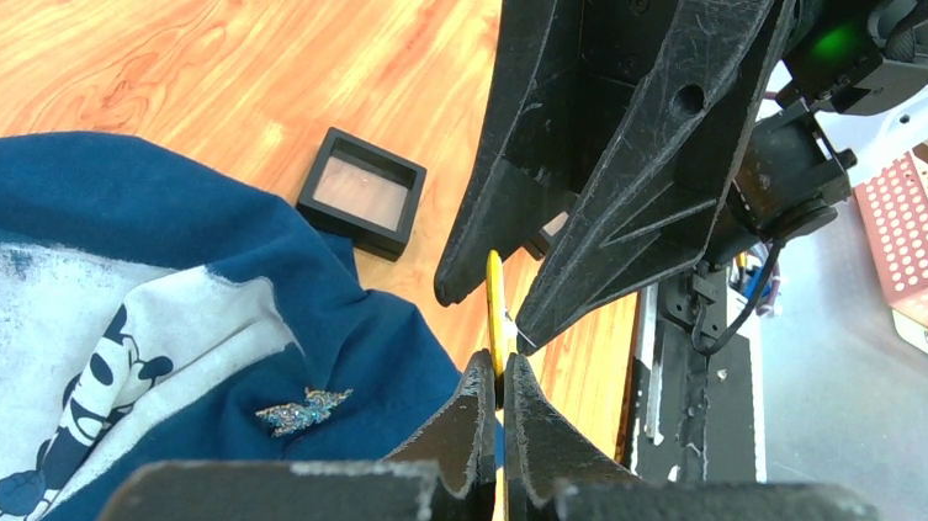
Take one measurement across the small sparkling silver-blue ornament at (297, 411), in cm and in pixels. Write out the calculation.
True size ~ 3.3 cm
Opposite edges: (270, 425), (339, 392)
Size in the image = sqrt((339 - 270)**2 + (425 - 392)**2) = 76 px
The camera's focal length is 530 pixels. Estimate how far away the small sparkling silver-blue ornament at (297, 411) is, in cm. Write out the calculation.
Depth = focal length * true size / size in the image = 530 * 3.3 / 76 = 23.0 cm
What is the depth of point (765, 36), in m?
0.133
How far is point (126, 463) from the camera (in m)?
0.208
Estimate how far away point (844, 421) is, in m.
0.505
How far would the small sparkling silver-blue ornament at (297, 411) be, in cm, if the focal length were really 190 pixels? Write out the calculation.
Depth = focal length * true size / size in the image = 190 * 3.3 / 76 = 8.2 cm
